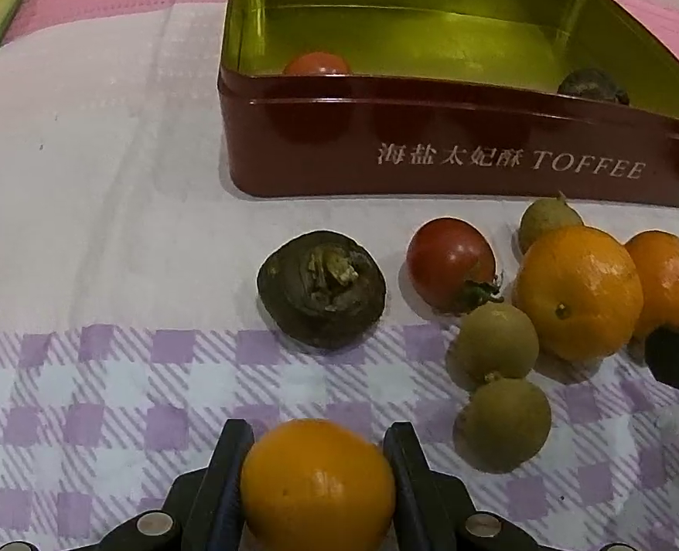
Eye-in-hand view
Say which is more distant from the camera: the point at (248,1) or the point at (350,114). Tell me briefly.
Farther: the point at (248,1)

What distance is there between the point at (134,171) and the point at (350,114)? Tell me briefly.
Best guess: 9.4 centimeters.

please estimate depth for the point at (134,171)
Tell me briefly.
Depth: 17.9 centimeters.

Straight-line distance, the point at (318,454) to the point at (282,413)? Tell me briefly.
Looks like 4.0 centimeters.

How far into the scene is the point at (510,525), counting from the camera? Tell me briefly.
It's roughly 7.4 centimeters from the lens.

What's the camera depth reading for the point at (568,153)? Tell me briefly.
16.5 centimeters.

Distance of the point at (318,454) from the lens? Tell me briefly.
Estimated at 8.8 centimeters.

